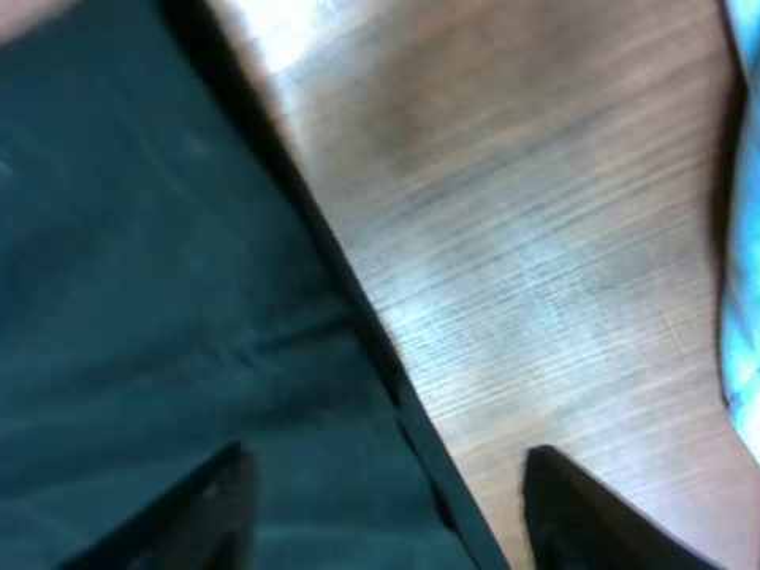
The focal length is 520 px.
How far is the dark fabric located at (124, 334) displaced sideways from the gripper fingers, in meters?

0.083 meters left.

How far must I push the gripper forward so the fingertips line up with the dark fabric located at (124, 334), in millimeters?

About 67 millimeters.

